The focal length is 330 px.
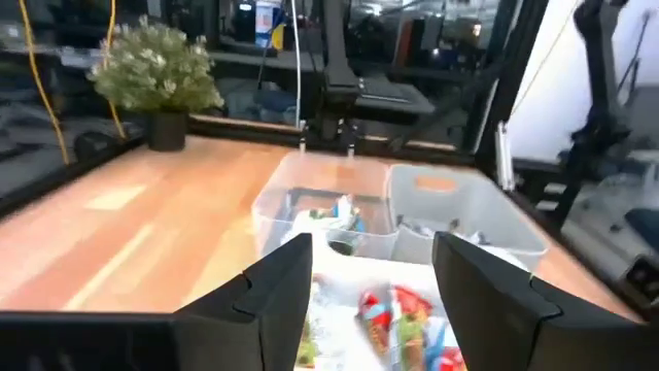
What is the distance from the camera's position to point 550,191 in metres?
0.779

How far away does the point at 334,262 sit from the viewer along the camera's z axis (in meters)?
0.298

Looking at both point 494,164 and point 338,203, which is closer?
point 338,203

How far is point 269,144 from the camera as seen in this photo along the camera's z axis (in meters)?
0.745

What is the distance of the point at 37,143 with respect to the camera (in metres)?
2.875

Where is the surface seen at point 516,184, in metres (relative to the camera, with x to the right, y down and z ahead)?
(0.435, -0.009, 0.785)

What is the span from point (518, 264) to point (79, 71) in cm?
224.5

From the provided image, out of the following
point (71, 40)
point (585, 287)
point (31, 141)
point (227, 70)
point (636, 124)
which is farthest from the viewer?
point (71, 40)

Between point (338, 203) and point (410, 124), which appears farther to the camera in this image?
point (410, 124)

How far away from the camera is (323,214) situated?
42.8 cm

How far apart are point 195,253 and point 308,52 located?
91.4cm

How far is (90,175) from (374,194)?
448 mm

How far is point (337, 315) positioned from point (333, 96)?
49.1 cm

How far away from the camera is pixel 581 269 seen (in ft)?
1.446

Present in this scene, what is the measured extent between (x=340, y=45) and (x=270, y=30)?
0.767 meters

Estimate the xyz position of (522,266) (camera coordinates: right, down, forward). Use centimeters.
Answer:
(16.6, 6.8, 29.0)

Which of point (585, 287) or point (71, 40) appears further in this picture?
point (71, 40)

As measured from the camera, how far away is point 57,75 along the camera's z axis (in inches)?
70.67

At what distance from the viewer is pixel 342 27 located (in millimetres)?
709

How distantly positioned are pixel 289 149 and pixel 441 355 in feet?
1.883

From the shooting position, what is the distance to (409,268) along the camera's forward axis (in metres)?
0.297

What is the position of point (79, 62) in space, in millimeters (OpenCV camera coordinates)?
(-1353, -677, 1764)

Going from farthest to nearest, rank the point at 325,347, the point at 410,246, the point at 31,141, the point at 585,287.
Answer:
the point at 31,141 → the point at 585,287 → the point at 410,246 → the point at 325,347
